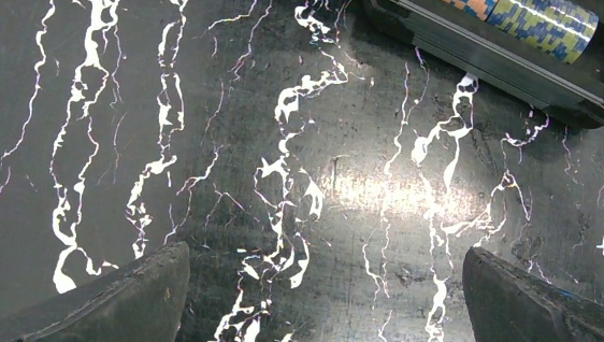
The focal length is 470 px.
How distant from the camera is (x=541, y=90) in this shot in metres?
0.33

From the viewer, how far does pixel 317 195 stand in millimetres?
344

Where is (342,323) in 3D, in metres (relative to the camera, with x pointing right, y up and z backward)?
(0.029, -0.109, -0.326)

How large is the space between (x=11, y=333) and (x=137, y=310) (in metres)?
0.03

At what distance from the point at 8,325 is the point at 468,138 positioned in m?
0.33

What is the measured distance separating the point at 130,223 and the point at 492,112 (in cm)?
28.5

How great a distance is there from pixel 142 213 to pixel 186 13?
15.6 cm

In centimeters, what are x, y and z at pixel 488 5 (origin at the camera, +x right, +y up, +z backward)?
(12.5, 11.0, -30.8)

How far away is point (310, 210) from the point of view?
0.34 meters

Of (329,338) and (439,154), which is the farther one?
(439,154)

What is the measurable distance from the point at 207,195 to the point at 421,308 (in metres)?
0.18

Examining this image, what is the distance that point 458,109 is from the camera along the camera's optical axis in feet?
1.18

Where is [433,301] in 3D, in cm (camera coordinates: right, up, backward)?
(9.7, -9.6, -33.0)

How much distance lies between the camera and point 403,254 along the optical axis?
33.6cm

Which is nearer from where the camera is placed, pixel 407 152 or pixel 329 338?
pixel 329 338

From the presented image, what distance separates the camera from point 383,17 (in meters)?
0.34

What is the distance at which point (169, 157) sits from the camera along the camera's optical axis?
34.8 cm

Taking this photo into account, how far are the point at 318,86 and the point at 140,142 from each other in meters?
0.14

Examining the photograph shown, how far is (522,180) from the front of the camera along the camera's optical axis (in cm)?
34.8

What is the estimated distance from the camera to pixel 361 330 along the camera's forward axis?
1.067 ft

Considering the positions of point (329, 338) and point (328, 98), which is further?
point (328, 98)
